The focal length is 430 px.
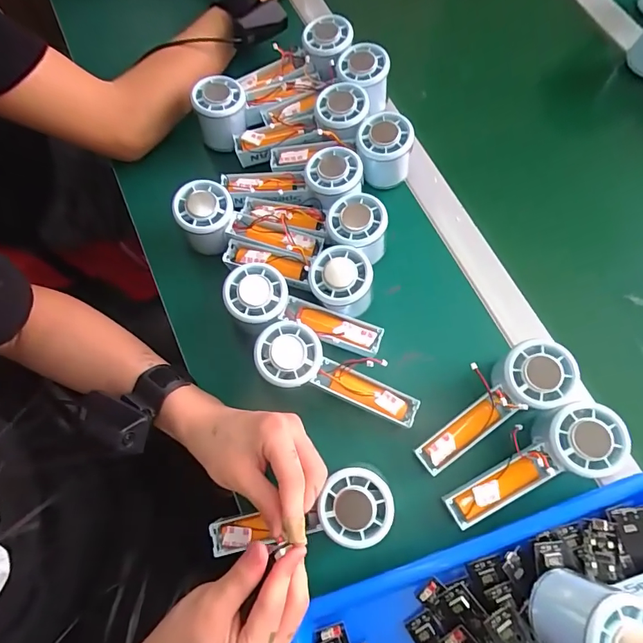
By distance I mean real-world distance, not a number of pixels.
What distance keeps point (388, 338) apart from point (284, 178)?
217 millimetres

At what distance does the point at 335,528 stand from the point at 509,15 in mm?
1236

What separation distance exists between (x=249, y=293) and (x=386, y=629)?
30.0cm

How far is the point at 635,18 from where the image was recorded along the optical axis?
0.601 metres

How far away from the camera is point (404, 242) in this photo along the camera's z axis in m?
0.506

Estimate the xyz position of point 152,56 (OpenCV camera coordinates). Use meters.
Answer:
(-0.187, -0.294, 0.482)

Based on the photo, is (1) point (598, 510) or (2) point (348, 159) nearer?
(1) point (598, 510)

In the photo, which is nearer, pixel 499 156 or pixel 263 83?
pixel 263 83

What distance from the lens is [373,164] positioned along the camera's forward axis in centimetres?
45.6

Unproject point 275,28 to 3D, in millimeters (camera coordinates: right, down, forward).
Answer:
(-56, -358, 532)

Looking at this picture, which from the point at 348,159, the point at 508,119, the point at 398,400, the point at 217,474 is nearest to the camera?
the point at 217,474

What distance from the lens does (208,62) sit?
19.88 inches

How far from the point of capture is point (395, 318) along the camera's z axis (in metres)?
0.520

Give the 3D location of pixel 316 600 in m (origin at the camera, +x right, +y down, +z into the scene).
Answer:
(-0.004, 0.216, 0.336)

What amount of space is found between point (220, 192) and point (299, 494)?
293mm

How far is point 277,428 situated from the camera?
1.071 ft

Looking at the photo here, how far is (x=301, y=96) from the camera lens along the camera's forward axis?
50.1cm

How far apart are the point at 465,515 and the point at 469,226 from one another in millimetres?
291

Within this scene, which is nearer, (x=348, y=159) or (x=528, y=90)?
(x=348, y=159)

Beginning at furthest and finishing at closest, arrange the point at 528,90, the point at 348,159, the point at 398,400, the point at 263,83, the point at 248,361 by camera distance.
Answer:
the point at 528,90 → the point at 248,361 → the point at 263,83 → the point at 348,159 → the point at 398,400

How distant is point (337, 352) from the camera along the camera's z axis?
43.6 cm

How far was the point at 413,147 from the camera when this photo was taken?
459mm

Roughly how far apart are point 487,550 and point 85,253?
654mm
